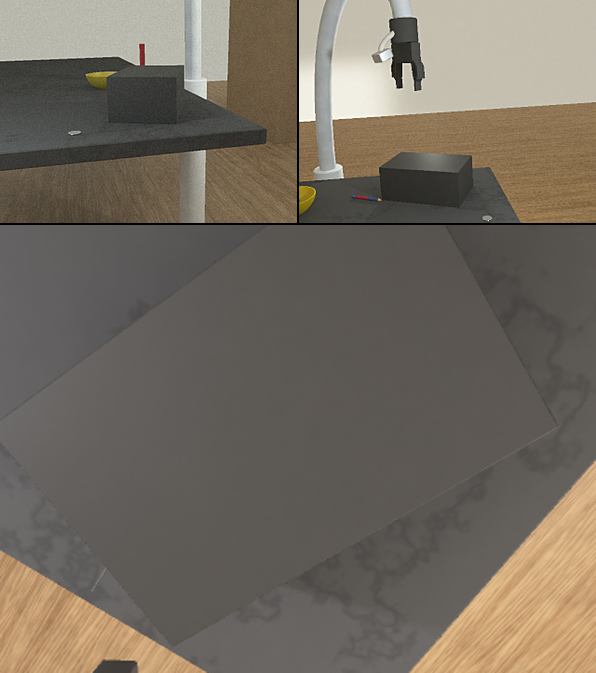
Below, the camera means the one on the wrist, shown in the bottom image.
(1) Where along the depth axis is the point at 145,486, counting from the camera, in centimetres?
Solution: Roughly 30.4 cm.
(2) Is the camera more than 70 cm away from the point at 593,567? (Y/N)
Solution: Y.
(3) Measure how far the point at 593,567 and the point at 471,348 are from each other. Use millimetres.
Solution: Roughly 939 mm.
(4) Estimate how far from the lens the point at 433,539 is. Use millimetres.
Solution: Roughly 389 mm.
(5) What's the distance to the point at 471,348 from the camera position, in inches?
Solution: Roughly 10.4 in.
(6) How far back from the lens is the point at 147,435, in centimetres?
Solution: Roughly 29.7 cm.
